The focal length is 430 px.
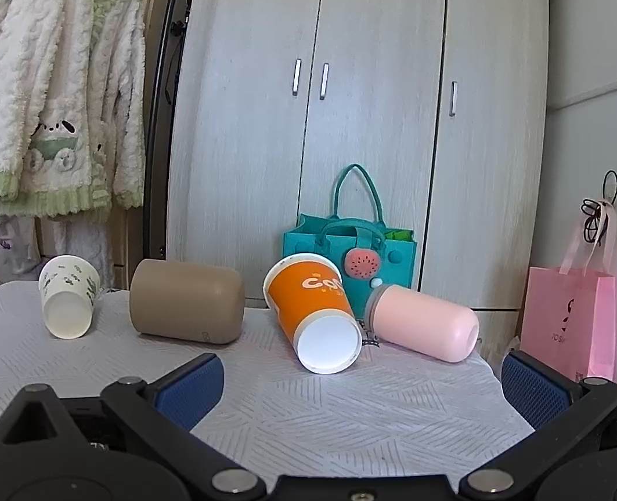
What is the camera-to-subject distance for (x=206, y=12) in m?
1.021

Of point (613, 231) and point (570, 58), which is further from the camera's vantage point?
point (570, 58)

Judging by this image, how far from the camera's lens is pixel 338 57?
1.064 meters

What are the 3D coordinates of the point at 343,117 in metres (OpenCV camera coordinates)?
(0.088, -0.348, 1.093)

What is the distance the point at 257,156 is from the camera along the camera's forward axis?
1.102m

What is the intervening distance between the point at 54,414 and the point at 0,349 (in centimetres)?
35.7

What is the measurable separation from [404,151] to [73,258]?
90.1 centimetres

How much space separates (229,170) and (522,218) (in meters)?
0.846

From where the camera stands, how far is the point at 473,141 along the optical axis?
1118mm

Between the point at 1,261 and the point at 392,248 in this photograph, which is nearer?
the point at 392,248

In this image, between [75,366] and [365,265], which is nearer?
[75,366]

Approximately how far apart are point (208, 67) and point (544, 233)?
106.0cm

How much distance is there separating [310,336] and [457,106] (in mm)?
963

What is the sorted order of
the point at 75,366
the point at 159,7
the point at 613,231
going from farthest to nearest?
the point at 159,7 → the point at 613,231 → the point at 75,366

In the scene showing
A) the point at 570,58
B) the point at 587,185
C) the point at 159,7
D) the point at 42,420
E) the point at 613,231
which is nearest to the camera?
the point at 42,420

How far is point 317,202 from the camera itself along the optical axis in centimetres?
112.9

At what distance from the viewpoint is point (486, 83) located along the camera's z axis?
1089 millimetres

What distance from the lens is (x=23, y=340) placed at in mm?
353

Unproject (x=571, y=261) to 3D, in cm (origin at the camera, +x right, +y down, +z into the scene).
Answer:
(62.5, 2.5, 89.7)

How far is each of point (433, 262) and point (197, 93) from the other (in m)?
0.797

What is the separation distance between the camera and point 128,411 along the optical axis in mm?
73

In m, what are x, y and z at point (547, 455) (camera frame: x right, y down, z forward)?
(0.038, 0.034, 0.057)

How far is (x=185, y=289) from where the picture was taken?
0.395m
